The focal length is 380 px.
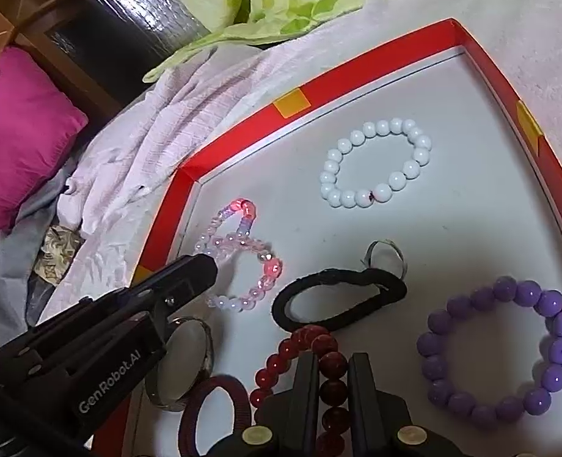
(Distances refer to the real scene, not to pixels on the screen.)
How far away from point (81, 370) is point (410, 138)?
190mm

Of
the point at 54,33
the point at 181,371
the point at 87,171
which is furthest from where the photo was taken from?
the point at 54,33

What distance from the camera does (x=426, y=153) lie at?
18.1 centimetres

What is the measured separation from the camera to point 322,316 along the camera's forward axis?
0.545ft

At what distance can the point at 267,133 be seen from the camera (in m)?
0.303

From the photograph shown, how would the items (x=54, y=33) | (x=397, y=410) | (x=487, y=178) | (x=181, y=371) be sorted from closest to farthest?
1. (x=397, y=410)
2. (x=487, y=178)
3. (x=181, y=371)
4. (x=54, y=33)

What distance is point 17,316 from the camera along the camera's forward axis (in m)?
0.600

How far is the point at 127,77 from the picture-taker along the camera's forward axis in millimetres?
924

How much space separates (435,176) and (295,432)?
14.1cm

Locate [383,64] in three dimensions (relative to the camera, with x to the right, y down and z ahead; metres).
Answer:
(0.070, -0.119, 0.243)

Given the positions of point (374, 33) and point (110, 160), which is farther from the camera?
point (110, 160)

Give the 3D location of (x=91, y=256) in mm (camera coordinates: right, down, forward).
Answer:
(-289, 35, 516)

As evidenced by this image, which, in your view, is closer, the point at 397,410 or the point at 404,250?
the point at 397,410

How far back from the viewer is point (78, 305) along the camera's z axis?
0.188m

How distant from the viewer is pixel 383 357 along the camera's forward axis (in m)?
0.136

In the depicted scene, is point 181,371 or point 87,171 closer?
point 181,371

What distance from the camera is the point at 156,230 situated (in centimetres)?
30.0

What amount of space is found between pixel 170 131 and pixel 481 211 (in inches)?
17.28

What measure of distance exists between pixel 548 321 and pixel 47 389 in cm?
17.2

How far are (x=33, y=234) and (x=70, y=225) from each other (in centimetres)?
9.5

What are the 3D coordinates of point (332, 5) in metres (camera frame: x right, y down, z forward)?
(0.065, -0.333, 0.482)

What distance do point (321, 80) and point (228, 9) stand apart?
58.7 cm

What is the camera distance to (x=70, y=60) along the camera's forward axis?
77.5cm
